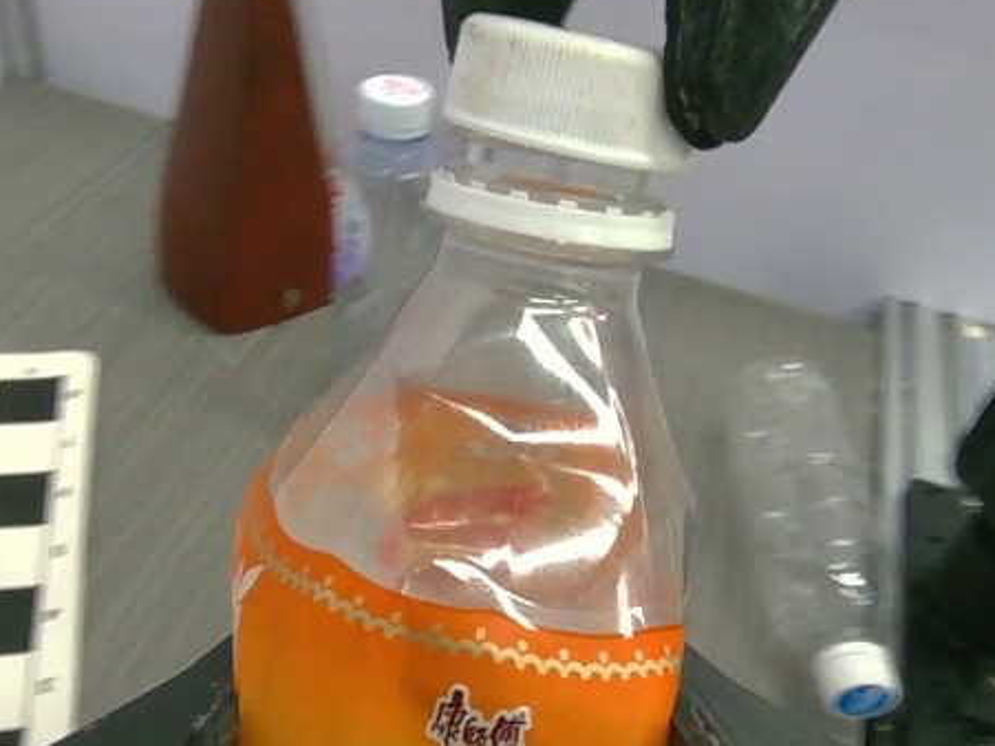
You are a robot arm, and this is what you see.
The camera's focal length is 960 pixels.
### In the horizontal range covered by the white cap near (859, 683) and the orange-labelled tea bottle near (462, 557), is the orange-labelled tea bottle near (462, 557) at the right or left end?
Left.

### Would a computed width ratio of the white cap near (859, 683) over the small bottle near (799, 477) above one be a mistake?
Yes.

### Is it a mistake to think the white cap near (859, 683) is smaller in real life than the small bottle near (799, 477)?
No.

### A tight bounding box around the orange-labelled tea bottle near (462, 557) must grow to also include the white cap near (859, 683). Which side edge has to be pushed outward, the right or left one?
Right.

